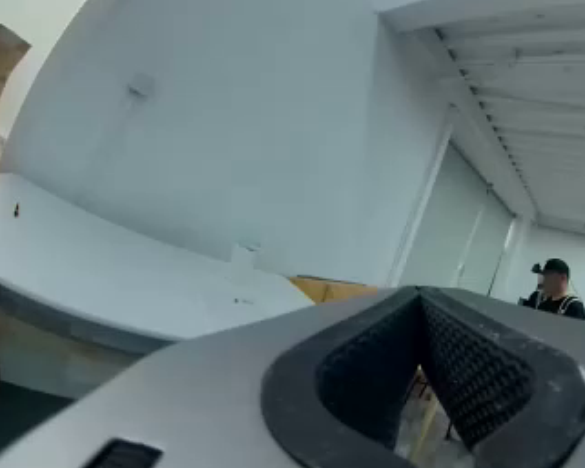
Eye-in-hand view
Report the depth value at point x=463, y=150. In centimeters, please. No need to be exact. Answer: 250 centimeters
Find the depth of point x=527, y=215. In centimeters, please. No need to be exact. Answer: 370 centimeters
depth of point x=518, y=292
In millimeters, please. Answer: 3902 millimeters
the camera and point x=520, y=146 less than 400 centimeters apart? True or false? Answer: True
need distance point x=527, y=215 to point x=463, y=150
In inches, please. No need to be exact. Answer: 104 inches
